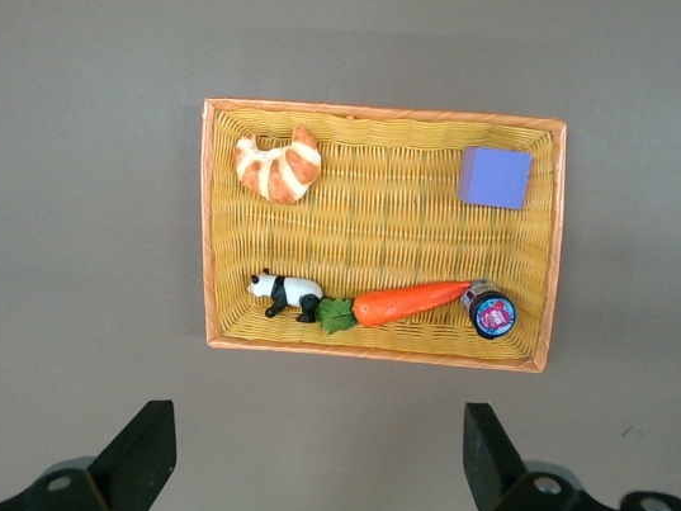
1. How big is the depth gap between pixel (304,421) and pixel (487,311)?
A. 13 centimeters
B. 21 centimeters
A. 13 centimeters
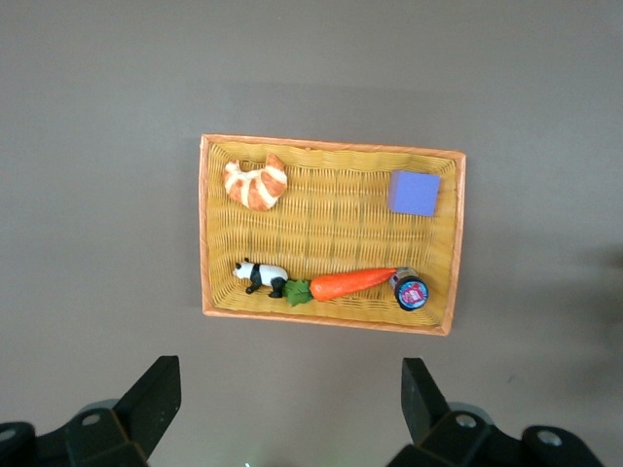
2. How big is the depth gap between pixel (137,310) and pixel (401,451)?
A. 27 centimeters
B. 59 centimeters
B. 59 centimeters
